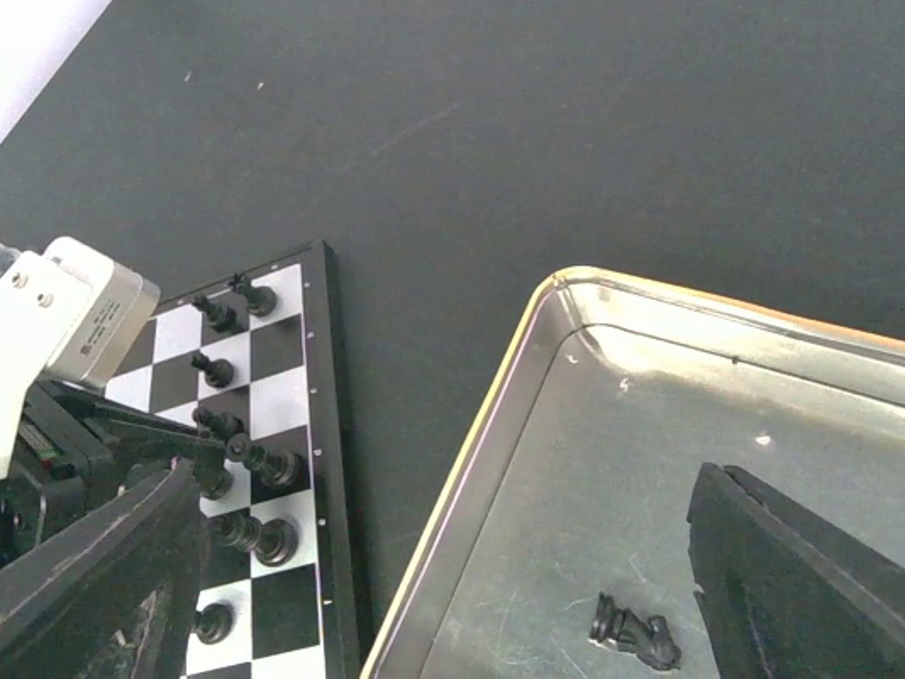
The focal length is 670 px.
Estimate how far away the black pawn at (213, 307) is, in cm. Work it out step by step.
True size ≈ 2.3 cm
Edge pixels: (203, 295), (230, 327)
Apparent size = √((230 − 203)² + (327 − 295)²) = 42 px
Distance from the camera = focal length × true size ÷ apparent size = 670 × 2.3 ÷ 42 = 36.7 cm
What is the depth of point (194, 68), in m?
0.548
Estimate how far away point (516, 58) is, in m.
0.415
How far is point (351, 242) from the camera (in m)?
0.384
